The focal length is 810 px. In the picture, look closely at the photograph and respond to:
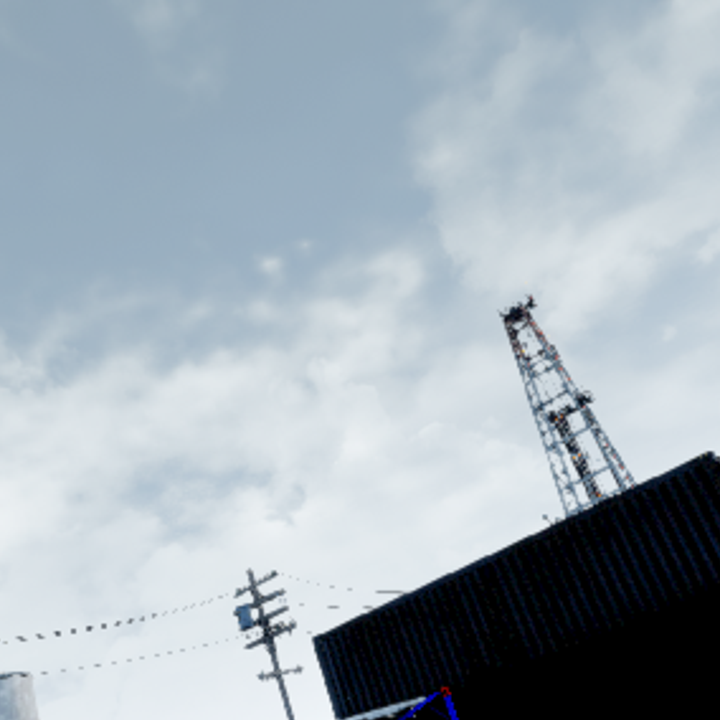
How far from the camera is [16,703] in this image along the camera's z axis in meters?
41.9

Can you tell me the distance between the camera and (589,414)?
2983 inches

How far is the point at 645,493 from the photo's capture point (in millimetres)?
18604

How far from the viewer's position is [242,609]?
1109 inches

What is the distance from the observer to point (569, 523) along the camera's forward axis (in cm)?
1946

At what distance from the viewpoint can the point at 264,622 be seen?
1109 inches

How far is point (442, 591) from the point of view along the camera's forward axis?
69.1 ft

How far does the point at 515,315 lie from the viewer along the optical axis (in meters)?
78.3
